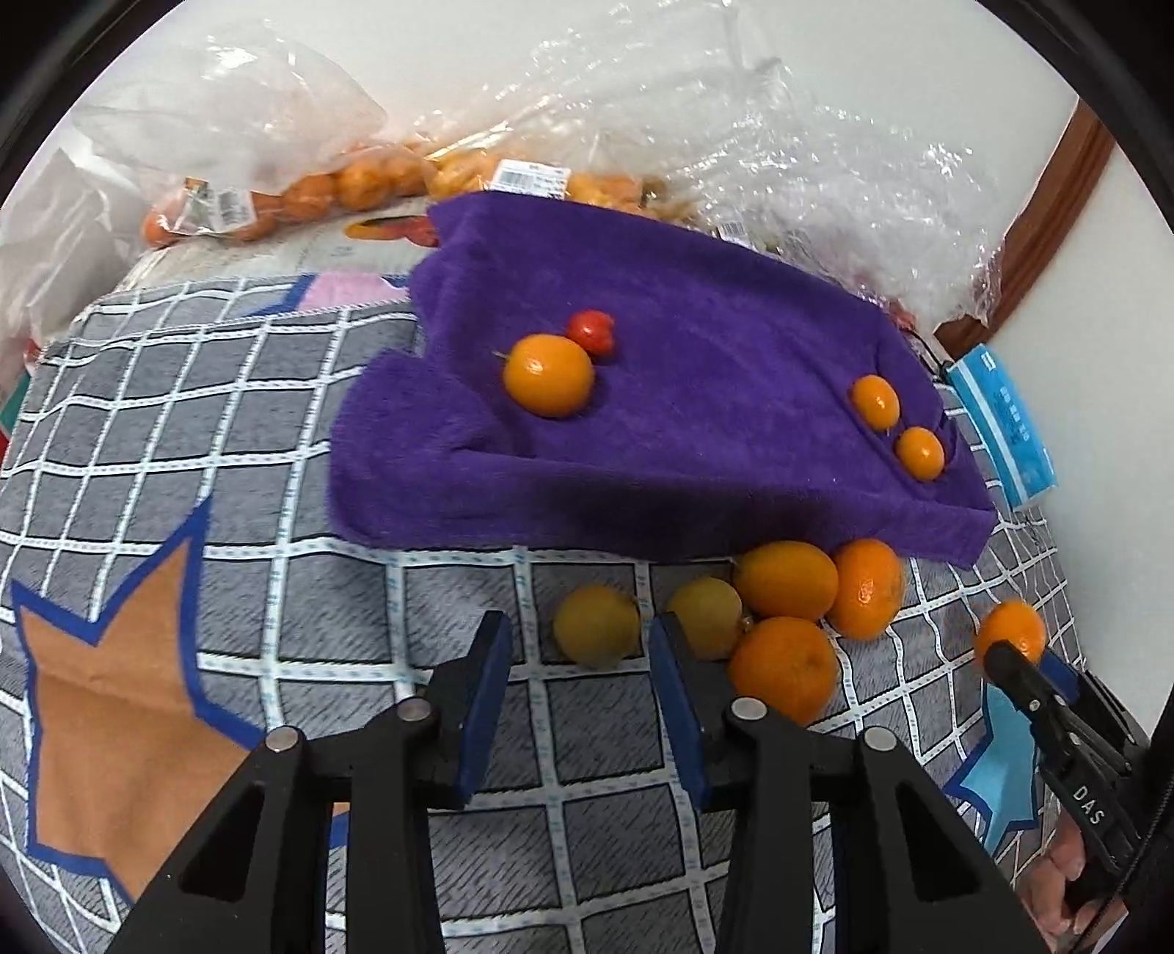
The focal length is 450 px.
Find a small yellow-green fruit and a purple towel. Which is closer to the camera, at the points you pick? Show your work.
Small yellow-green fruit: pixel (596, 624), depth ≈ 12.7 cm
Purple towel: pixel (661, 412), depth ≈ 19.6 cm
Compare the depths: 12.7 < 19.6
Answer: small yellow-green fruit
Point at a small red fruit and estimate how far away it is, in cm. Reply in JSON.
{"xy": [591, 329], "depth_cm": 18.5}
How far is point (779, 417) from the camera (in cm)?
21.9
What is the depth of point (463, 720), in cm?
7.4
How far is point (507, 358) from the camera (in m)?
0.164
